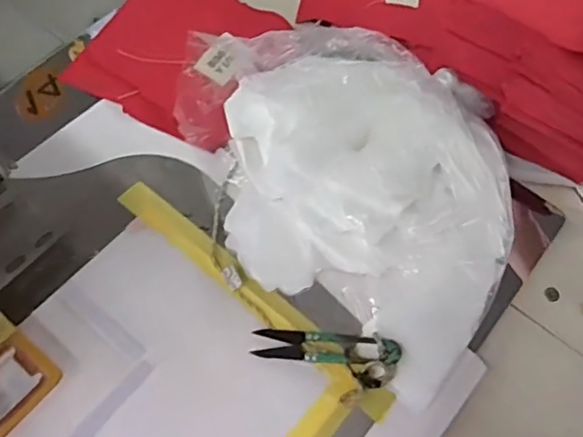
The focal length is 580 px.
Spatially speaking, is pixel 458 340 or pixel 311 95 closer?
pixel 458 340

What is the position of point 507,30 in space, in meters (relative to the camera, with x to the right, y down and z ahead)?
(0.174, -0.152, 0.468)

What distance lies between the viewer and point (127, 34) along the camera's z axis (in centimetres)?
56.1

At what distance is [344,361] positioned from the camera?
0.42 m

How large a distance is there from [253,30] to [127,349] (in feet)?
1.06

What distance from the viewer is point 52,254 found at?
1.501ft

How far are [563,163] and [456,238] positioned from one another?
5.63 inches

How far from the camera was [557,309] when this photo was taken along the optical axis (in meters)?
0.47

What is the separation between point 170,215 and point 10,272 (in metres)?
0.12

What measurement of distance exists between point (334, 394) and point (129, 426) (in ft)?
0.46

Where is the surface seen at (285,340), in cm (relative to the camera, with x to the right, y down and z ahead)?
(-0.5, 8.9, 42.9)

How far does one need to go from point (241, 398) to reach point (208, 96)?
0.804 ft

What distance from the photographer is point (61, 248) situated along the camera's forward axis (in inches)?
18.20

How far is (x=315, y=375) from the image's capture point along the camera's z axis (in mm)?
414

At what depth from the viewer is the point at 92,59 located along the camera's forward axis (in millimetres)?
542

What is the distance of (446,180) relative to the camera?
456mm

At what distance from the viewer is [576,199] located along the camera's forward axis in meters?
0.50

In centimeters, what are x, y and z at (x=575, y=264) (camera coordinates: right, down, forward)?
(24.0, 3.9, 48.8)

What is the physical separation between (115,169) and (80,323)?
132mm
